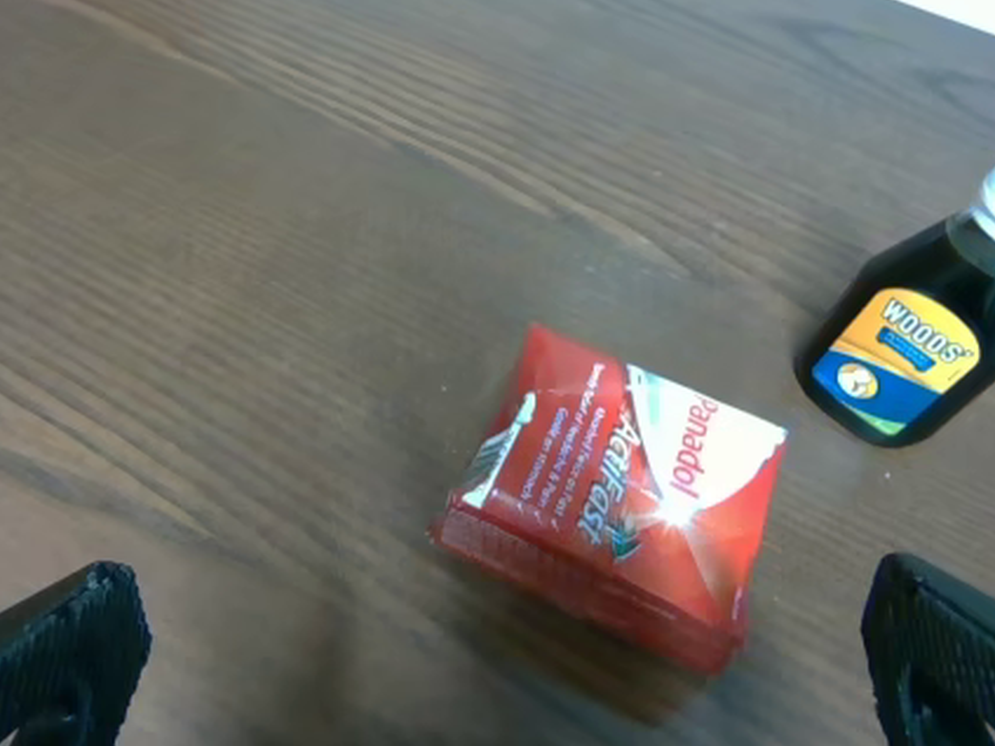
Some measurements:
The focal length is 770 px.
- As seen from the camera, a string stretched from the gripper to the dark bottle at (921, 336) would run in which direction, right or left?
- Right.
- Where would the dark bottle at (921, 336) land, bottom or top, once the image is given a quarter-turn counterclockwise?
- Top.
